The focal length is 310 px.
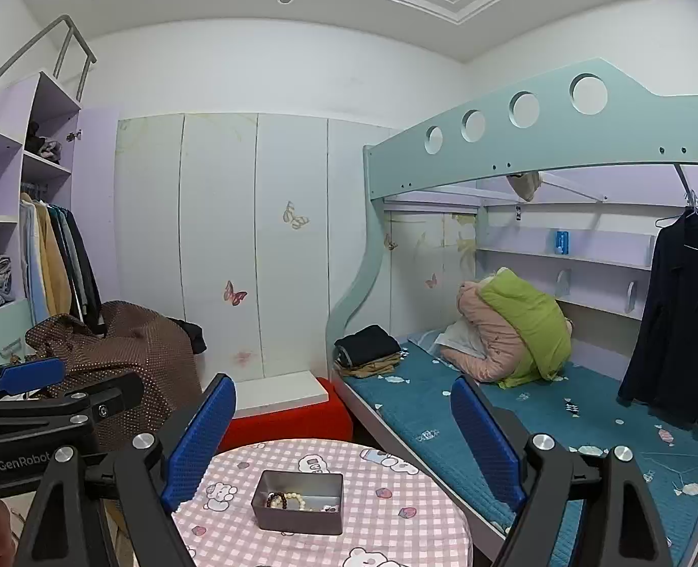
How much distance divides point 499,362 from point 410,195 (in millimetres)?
1093

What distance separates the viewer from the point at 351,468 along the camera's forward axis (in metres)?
0.56

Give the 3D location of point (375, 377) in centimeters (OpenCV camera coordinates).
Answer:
(13.7, 48.3, 155.9)

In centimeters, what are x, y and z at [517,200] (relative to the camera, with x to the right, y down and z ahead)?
(106.6, -52.9, 173.6)

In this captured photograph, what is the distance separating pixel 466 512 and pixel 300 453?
549 mm

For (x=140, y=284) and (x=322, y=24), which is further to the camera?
(x=322, y=24)

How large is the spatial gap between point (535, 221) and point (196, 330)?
202.3 centimetres

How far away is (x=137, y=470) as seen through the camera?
0.197 feet

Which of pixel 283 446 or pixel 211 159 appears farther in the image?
pixel 211 159

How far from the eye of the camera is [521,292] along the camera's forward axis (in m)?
1.45

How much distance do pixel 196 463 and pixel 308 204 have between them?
1646 millimetres

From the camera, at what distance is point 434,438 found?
1.03m

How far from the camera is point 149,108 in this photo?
1229mm

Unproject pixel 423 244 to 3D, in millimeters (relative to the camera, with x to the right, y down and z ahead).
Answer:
(472, -250, 1956)

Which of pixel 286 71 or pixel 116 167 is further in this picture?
pixel 286 71

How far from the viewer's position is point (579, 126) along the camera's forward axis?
570 mm

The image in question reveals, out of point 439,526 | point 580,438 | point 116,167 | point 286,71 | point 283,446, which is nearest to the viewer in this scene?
point 439,526

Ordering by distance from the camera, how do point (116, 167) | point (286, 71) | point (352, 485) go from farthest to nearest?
point (286, 71)
point (116, 167)
point (352, 485)

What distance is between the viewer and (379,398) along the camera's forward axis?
53.48 inches

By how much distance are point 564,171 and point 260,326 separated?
1934 millimetres

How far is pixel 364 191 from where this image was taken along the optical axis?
1.76 meters

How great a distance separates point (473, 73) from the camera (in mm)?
1948

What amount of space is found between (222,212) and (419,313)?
53.01 inches
